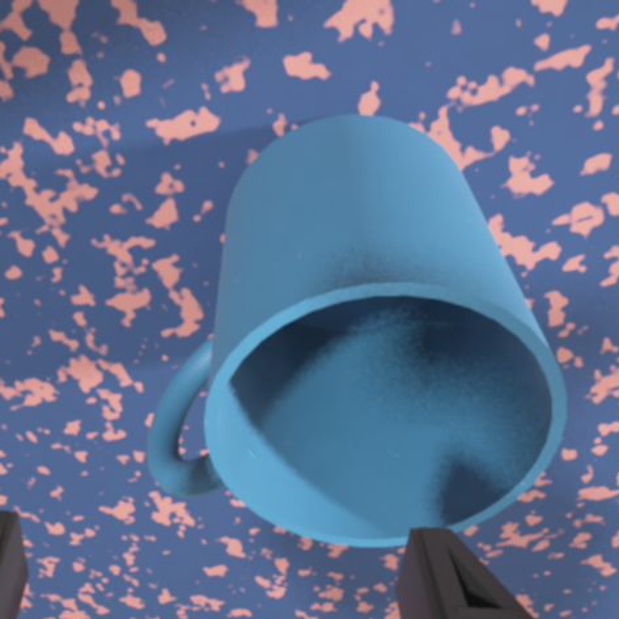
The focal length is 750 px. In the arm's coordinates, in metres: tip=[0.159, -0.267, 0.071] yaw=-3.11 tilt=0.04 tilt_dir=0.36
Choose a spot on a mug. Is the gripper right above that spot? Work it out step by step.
Mug: at (367, 372)
Going straight down, the gripper lands at: (243, 171)
Offset right in the image ≈ 0.043 m
Offset up in the image ≈ -0.055 m
Image right, in the arm's axes = (cos(yaw), sin(yaw)) = (cos(-3.11), sin(-3.11)) = (-1.000, -0.032)
Image up, in the arm's axes = (-sin(yaw), cos(yaw)) = (0.032, -1.000)
Move = offset right × image right + offset up × image up = 0.043 × (-1.000, -0.032) + (-0.055) × (0.032, -1.000) = (-0.045, 0.054) m
Goal = tip + move = (0.159, -0.267) + (-0.045, 0.054) = (0.114, -0.213) m
Distance to move = √((-0.045)² + 0.054²) = 0.070 m
Lined up (within 0.02 m)? 0.070 ≥ 0.02, so no
